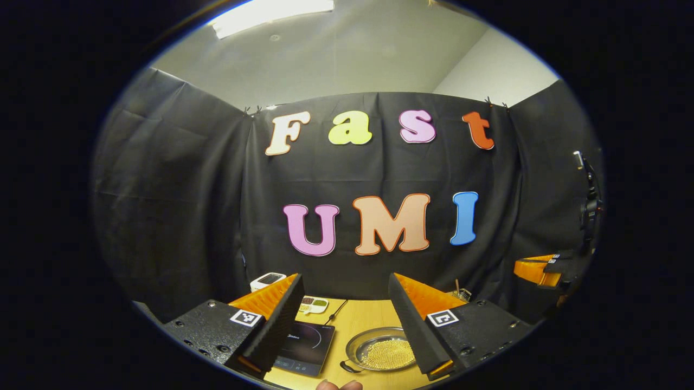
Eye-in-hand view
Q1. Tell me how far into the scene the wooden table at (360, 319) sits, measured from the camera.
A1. 600 millimetres.

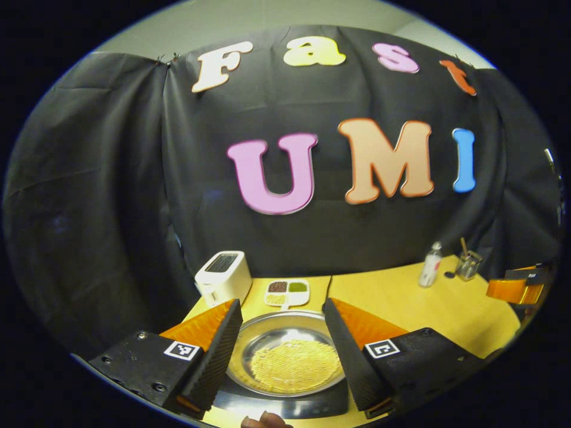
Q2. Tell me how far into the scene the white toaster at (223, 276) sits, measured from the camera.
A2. 520 millimetres.

